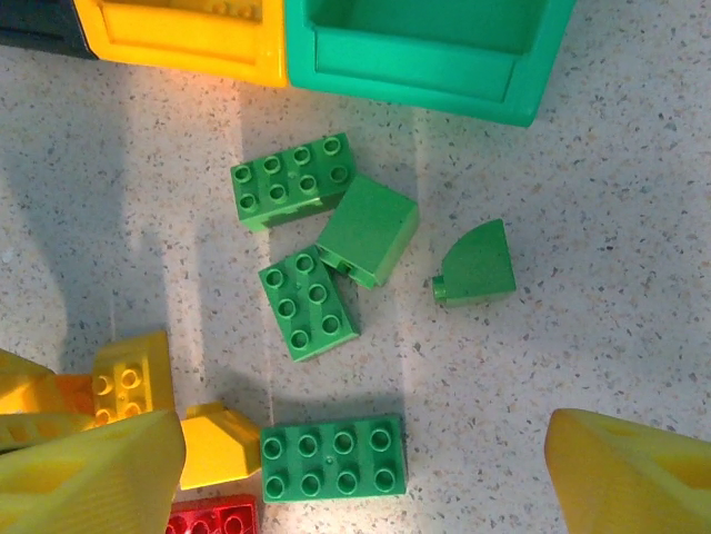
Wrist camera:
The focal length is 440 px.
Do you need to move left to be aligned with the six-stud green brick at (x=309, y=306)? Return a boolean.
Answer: true
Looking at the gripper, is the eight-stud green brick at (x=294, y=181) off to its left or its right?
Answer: Left!
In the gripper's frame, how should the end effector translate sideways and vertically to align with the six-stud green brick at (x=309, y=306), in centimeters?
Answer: 2.4 centimeters left, 3.3 centimeters down.
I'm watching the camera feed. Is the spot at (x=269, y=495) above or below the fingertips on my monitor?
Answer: Below.
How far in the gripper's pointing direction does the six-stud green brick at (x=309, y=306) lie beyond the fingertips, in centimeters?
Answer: 10.8 centimeters forward.
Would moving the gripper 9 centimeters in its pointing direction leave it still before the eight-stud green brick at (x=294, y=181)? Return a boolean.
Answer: true
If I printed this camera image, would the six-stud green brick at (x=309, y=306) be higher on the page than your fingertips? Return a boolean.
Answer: True.
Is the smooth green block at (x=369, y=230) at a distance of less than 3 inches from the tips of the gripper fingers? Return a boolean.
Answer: false
